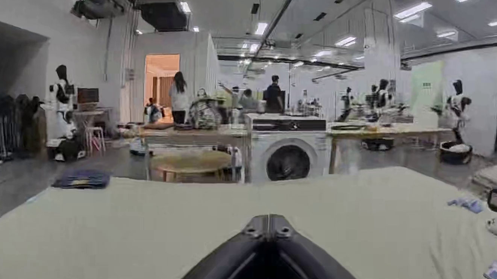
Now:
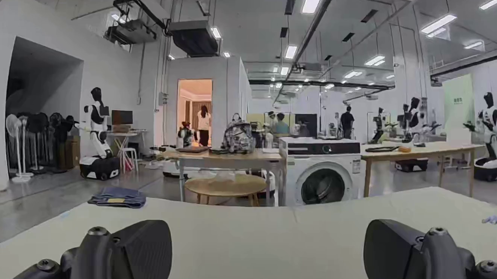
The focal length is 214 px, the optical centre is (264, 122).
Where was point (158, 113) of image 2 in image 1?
[124, 89]
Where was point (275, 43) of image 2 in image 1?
[245, 19]
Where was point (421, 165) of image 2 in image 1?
[388, 144]
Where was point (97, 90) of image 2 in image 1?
[62, 68]
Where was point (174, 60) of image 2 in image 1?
[142, 35]
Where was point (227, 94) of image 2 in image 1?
[195, 70]
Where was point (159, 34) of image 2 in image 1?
[127, 8]
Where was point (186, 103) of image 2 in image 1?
[153, 78]
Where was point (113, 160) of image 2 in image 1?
[79, 141]
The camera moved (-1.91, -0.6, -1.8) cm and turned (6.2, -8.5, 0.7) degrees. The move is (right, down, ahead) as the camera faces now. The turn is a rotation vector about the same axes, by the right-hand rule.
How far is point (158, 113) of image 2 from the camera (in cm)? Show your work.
Match in image 1: (124, 89)
Lens distortion: too large to triangulate
Estimated depth ≈ 577.8 cm
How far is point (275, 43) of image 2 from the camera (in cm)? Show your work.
Match in image 1: (245, 19)
Lens distortion: too large to triangulate
Estimated depth ≈ 940.8 cm
